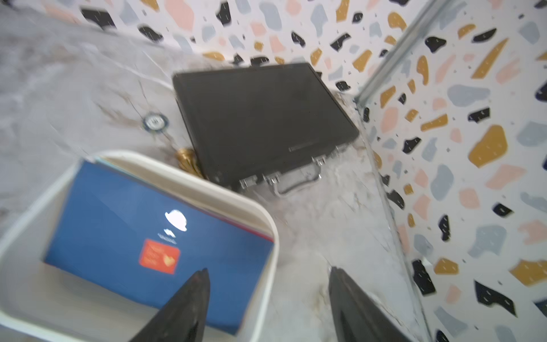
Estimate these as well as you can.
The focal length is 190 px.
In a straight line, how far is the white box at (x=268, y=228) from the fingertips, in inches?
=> 5.9 in.
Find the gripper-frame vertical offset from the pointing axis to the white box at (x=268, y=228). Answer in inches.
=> Down by 3.3 in.
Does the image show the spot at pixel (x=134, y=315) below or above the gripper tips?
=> Below.
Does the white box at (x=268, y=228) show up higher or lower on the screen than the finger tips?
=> Higher.
